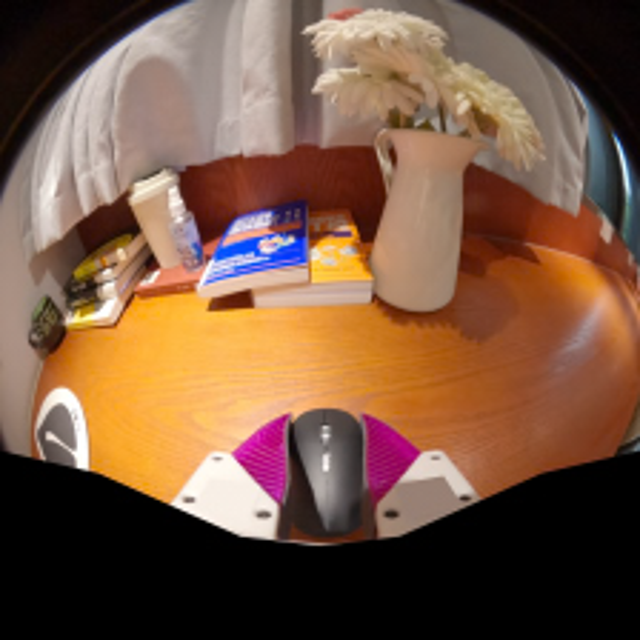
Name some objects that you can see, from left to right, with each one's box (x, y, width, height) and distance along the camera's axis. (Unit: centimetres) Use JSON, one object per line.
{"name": "white paper cup", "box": [129, 169, 51, 100], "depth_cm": 27.5}
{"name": "red book", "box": [134, 240, 83, 57], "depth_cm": 34.5}
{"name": "clear spray bottle", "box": [169, 186, 34, 85], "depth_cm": 30.1}
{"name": "blue book", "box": [197, 200, 112, 97], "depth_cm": 32.0}
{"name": "yellow book", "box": [251, 209, 123, 100], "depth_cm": 30.6}
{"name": "white pitcher vase", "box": [371, 129, 115, 182], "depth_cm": 25.8}

